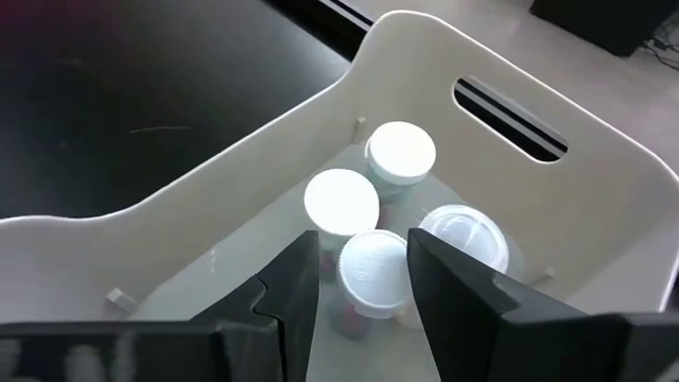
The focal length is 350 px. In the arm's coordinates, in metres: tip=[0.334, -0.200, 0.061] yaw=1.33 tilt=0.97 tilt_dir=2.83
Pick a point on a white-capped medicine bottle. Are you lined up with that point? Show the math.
White-capped medicine bottle: pixel (373, 275)
Where the gripper would land if lowered straight down: (369, 251)
Gap right in the picture ~ 0.001 m
Gap up in the picture ~ -0.008 m
Picture right, in the arm's axes = (cos(yaw), sin(yaw)) = (cos(1.33), sin(1.33)) = (0.238, 0.971)
Picture up, in the arm's axes = (-sin(yaw), cos(yaw)) = (-0.971, 0.238)
Move = gap right * picture right + gap up * picture up = 0.001 * (0.238, 0.971) + (-0.008) * (-0.971, 0.238) = (0.008, -0.001) m
Goal = tip + move = (0.334, -0.200) + (0.008, -0.001) = (0.342, -0.201) m
Length of the move = sqrt(0.008**2 + (-0.001)**2) = 0.008 m
Lined up (within 0.02 m)? 0.008 < 0.02, so yes
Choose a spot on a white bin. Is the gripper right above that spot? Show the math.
White bin: pixel (594, 202)
Where the gripper would land if lowered straight down: (369, 251)
Gap right in the picture ~ 0.094 m
Gap up in the picture ~ 0.028 m
Picture right, in the arm's axes = (cos(yaw), sin(yaw)) = (cos(1.33), sin(1.33)) = (0.238, 0.971)
Picture up, in the arm's axes = (-sin(yaw), cos(yaw)) = (-0.971, 0.238)
Move = gap right * picture right + gap up * picture up = 0.094 * (0.238, 0.971) + 0.028 * (-0.971, 0.238) = (-0.005, 0.098) m
Goal = tip + move = (0.334, -0.200) + (-0.005, 0.098) = (0.329, -0.102) m
Length of the move = sqrt((-0.005)**2 + 0.098**2) = 0.098 m
Lined up (within 0.02 m)? 0.098 >= 0.02, so no
